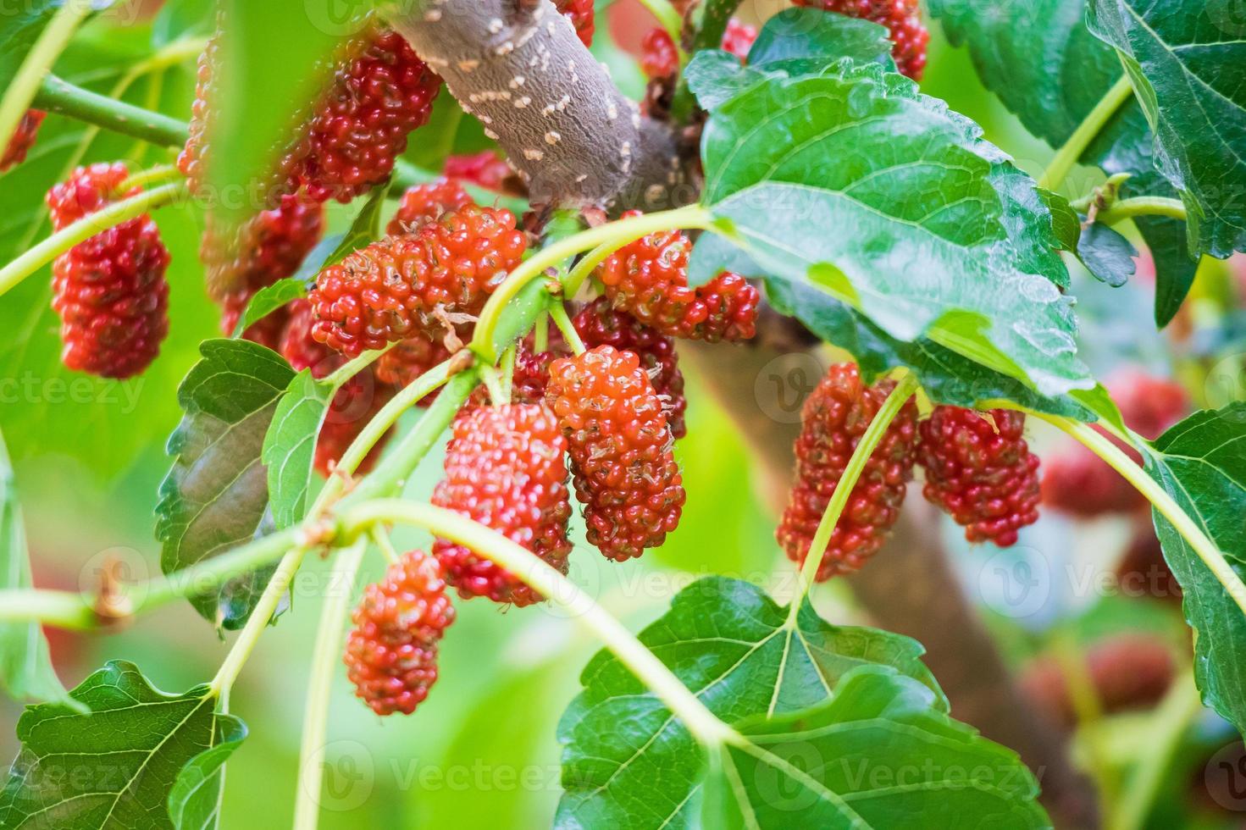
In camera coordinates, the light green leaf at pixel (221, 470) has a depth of 19.2 centimeters.
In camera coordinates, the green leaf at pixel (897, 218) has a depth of 15.3 centimeters.
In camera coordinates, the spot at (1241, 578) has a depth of 17.6 centimeters.
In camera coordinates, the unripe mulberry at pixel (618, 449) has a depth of 16.6 centimeters.
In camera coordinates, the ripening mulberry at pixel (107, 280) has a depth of 20.5 centimeters.
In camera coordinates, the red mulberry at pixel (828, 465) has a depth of 19.7 centimeters.
